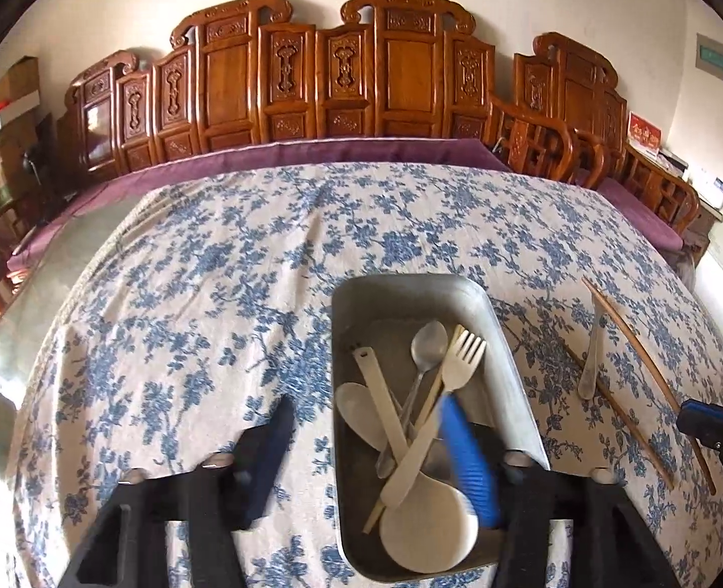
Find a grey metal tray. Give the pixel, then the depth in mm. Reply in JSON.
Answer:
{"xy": [513, 377], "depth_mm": 181}

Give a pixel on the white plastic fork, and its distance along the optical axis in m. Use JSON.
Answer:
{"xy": [460, 369], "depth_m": 0.229}

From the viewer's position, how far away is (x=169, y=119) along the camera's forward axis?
38.06 inches

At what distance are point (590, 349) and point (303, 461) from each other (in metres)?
0.286

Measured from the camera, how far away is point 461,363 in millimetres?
231

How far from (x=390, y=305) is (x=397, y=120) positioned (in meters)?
1.058

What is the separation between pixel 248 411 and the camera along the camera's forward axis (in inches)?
8.43

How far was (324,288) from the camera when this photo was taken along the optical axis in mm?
312

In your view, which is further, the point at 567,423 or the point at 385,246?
the point at 385,246

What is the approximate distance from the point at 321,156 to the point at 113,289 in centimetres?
75.1

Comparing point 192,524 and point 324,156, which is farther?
point 324,156

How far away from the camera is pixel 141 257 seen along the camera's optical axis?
363mm

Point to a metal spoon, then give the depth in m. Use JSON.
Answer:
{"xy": [428, 342], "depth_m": 0.247}

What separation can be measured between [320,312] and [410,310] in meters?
0.084

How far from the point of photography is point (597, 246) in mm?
404

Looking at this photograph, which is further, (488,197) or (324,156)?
(324,156)

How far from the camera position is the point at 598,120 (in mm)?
987

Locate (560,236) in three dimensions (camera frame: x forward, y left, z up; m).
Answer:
(0.409, -0.310, 0.097)

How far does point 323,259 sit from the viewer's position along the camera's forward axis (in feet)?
1.137

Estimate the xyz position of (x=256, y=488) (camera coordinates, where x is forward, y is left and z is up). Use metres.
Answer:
(0.066, 0.028, -0.050)
